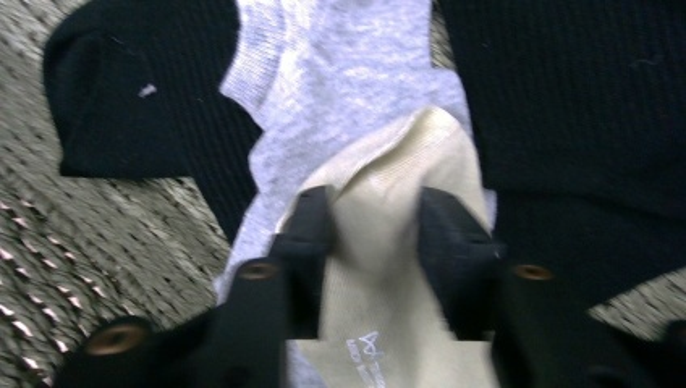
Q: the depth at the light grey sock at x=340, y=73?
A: 11.5 cm.
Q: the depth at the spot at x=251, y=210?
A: 12.6 cm.
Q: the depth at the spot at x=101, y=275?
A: 16.1 cm.
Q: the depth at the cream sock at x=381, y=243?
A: 9.3 cm.
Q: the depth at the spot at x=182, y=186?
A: 15.0 cm.
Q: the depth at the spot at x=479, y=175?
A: 11.7 cm.
